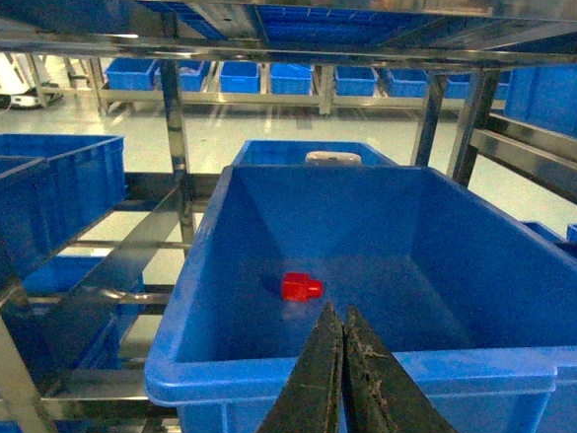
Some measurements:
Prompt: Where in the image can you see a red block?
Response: (302, 286)

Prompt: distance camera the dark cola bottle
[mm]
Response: no dark cola bottle in view

